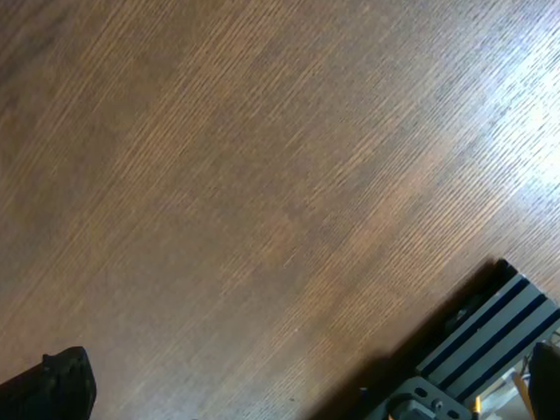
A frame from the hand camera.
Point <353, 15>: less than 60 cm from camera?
yes
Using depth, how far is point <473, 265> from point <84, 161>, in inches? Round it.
11 in
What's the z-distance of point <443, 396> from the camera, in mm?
312 mm
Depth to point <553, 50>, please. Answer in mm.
258 mm
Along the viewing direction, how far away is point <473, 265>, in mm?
311 mm
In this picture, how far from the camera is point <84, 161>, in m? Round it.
0.28 m
